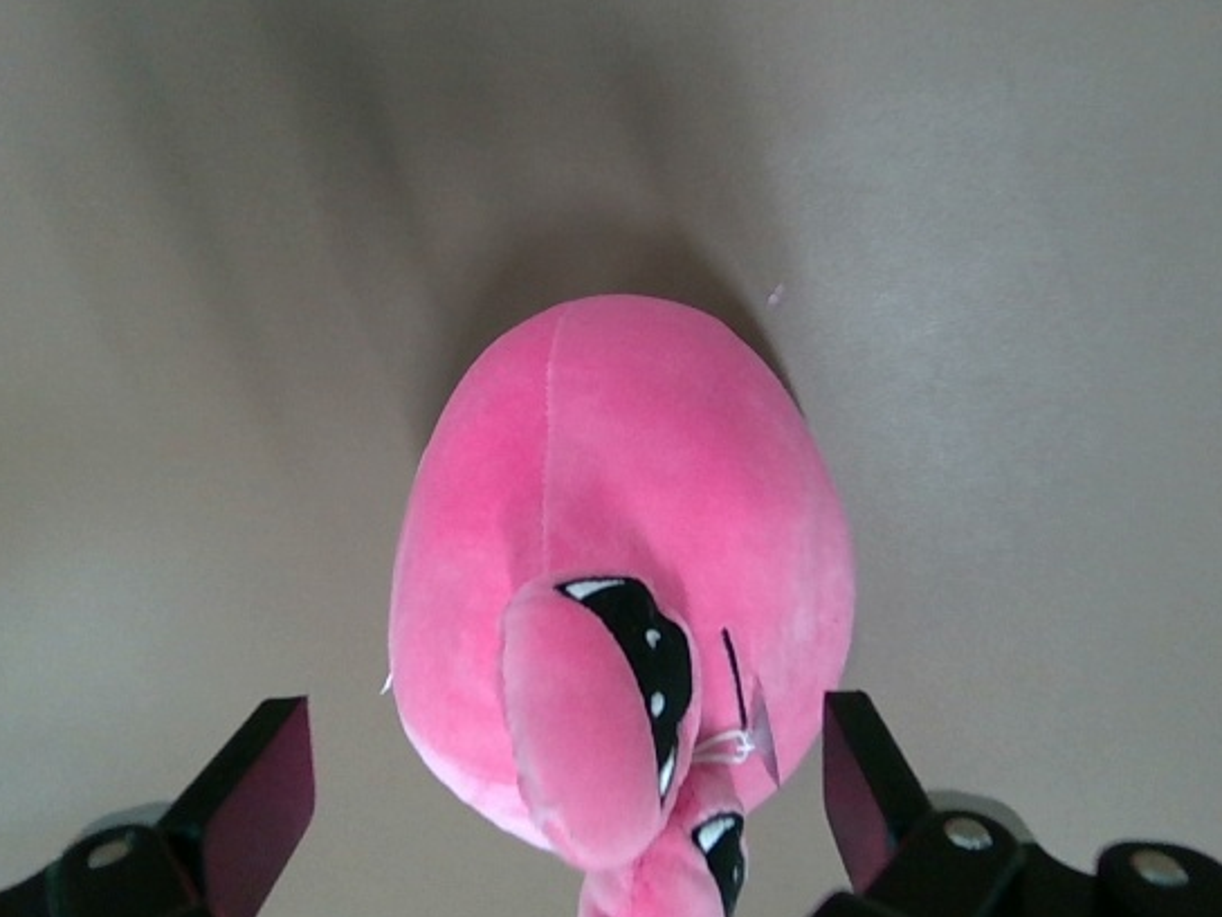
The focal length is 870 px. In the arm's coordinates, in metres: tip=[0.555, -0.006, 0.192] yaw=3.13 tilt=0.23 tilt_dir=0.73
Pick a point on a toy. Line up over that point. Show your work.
Toy: at (623, 601)
Going straight down, the gripper lands at: (596, 631)
Error right in the picture ≈ 0.004 m
Error up in the picture ≈ 0.001 m
Picture right, in the arm's axes = (cos(yaw), sin(yaw)) = (cos(3.13), sin(3.13)) = (-1.000, 0.012)
Picture up, in the arm's axes = (-sin(yaw), cos(yaw)) = (-0.012, -1.000)
Move = error right × picture right + error up × picture up = 0.004 × (-1.000, 0.012) + 0.001 × (-0.012, -1.000) = (-0.004, -0.001) m
New position = tip + move = (0.555, -0.006) + (-0.004, -0.001) = (0.551, -0.007) m
Length of the move = √((-0.004)² + (-0.001)²) = 0.004 m
Already lined up (within 0.02 m)? 0.004 < 0.02, so yes
